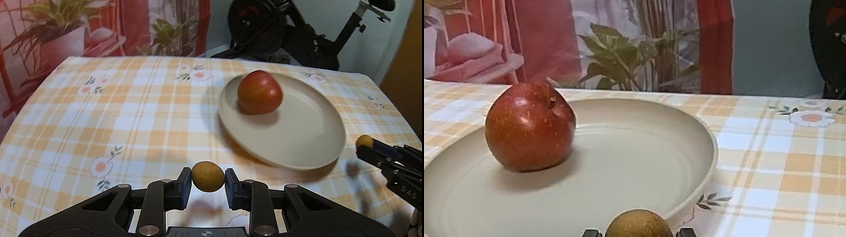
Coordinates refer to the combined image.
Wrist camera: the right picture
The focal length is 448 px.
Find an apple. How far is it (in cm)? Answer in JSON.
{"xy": [530, 126], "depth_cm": 28.2}
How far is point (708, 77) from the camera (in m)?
1.04
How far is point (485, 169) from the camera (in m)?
0.32
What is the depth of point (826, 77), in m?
1.35
